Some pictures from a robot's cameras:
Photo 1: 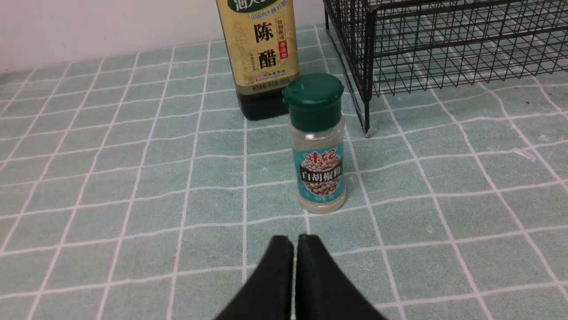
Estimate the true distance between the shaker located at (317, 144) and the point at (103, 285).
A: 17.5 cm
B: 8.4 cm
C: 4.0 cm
A
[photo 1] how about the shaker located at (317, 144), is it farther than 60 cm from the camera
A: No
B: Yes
A
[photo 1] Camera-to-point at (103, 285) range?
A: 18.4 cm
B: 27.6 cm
B
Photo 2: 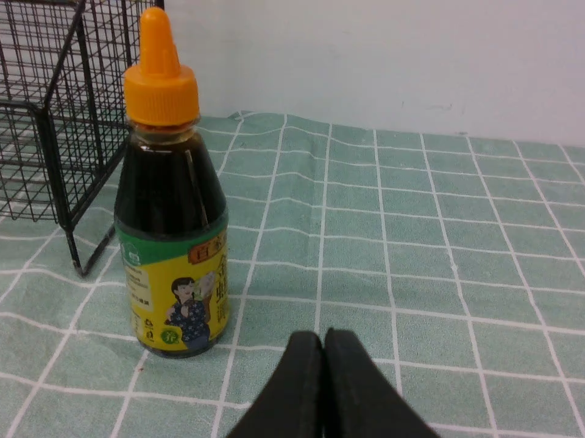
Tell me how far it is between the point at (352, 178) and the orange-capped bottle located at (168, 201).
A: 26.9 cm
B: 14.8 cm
A
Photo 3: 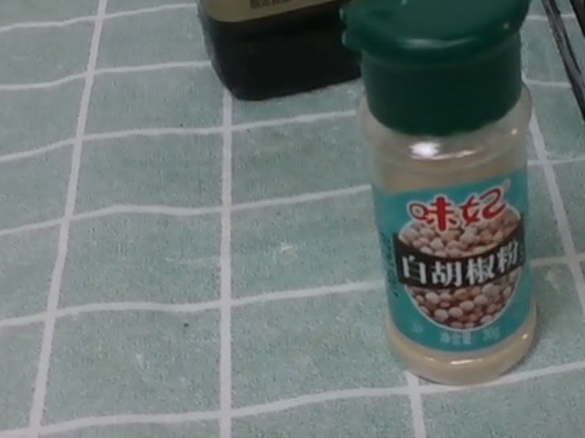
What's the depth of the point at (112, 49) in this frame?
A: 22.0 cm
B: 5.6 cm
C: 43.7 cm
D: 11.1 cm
C
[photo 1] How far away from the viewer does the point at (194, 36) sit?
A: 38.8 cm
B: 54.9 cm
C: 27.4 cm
B
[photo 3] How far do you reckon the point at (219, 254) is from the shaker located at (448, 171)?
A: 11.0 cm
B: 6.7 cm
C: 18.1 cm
A
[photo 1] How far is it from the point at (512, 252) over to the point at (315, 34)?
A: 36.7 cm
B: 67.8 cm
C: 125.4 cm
A
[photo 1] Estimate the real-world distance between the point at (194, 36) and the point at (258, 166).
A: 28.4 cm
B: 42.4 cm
A
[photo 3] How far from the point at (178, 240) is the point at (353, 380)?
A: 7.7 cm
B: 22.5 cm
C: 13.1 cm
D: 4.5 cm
A
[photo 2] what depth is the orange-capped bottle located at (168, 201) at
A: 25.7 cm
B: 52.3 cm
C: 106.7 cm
A
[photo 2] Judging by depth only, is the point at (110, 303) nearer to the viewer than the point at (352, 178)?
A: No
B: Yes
B
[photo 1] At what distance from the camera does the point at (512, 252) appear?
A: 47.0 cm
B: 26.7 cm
B
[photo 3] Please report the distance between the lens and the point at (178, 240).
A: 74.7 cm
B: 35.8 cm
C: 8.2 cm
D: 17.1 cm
B
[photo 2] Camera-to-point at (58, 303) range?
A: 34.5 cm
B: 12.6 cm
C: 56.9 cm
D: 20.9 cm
A
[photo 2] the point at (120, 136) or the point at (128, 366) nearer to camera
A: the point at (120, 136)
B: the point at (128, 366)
B
